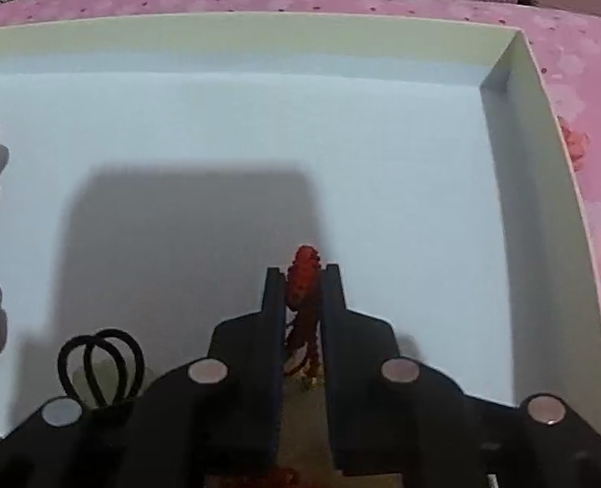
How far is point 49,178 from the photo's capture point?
190mm

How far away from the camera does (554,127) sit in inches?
5.59

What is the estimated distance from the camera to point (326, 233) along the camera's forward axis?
0.542ft

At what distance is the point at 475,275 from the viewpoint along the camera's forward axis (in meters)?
0.151

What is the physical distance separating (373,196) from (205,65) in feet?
0.365

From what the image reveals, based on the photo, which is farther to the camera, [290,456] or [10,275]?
[10,275]

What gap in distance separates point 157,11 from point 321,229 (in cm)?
19.7

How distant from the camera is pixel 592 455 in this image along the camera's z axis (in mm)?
59

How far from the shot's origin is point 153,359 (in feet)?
0.462

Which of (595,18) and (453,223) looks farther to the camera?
(595,18)

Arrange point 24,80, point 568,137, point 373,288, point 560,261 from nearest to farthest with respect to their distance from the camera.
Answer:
1. point 560,261
2. point 373,288
3. point 568,137
4. point 24,80

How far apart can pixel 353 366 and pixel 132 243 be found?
11.0 cm

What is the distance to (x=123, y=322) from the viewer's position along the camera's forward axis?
149 mm

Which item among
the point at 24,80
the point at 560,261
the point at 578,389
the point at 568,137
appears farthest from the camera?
the point at 24,80

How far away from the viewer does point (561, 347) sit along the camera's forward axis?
0.117 meters

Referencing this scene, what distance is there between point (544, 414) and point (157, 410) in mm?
63

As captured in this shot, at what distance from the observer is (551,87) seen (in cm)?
19.8

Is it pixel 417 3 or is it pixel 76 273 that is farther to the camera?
pixel 417 3

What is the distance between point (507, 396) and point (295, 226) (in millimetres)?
91

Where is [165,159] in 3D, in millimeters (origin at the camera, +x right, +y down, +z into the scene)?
(-56, -34, 191)

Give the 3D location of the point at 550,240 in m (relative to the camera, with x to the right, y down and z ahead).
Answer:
(0.079, 0.002, 0.137)

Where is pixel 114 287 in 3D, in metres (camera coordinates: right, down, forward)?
(-0.064, 0.017, 0.157)

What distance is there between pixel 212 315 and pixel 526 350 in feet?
0.321
